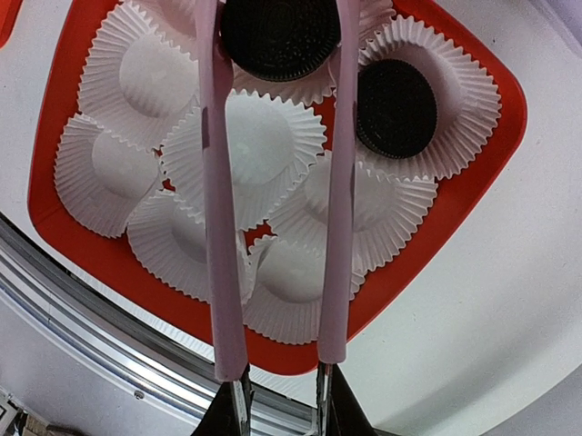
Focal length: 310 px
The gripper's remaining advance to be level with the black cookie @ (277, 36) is 6 cm.
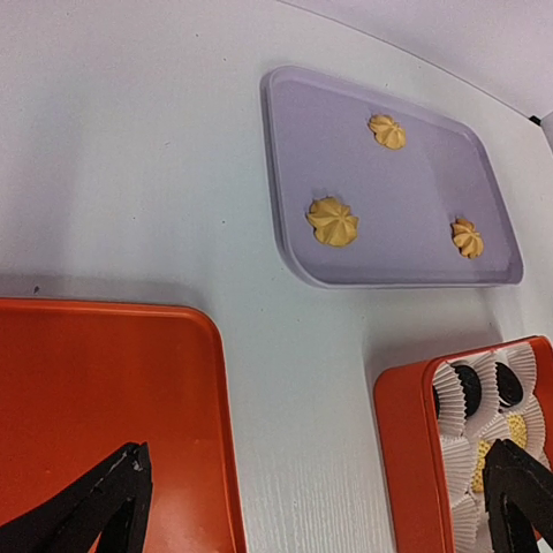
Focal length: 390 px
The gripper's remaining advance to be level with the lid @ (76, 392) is 7 cm.
